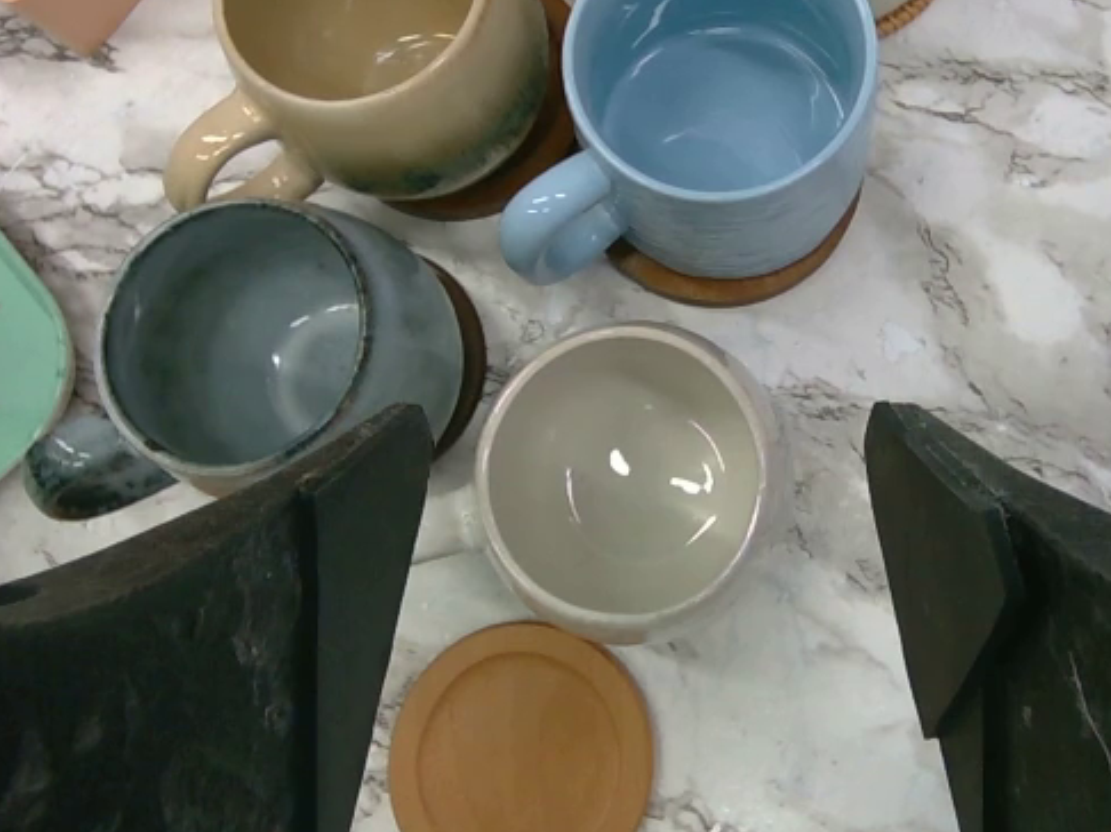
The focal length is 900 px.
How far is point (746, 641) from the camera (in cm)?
31.4
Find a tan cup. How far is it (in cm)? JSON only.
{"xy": [380, 19], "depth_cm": 33.2}
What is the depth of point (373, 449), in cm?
12.2
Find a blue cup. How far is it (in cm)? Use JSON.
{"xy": [721, 30], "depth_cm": 32.8}
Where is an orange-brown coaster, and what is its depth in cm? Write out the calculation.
Position in the image: (524, 737)
Opposite edges: (394, 737), (652, 737)
Apparent span = 652 - 394 = 258 px
Actual span ≈ 8.8 cm
Depth = focal length × actual span / apparent span = 900 × 8.8 / 258 = 30.7 cm
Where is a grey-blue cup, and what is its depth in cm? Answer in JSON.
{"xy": [264, 325], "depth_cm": 31.5}
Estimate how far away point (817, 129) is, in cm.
33.3
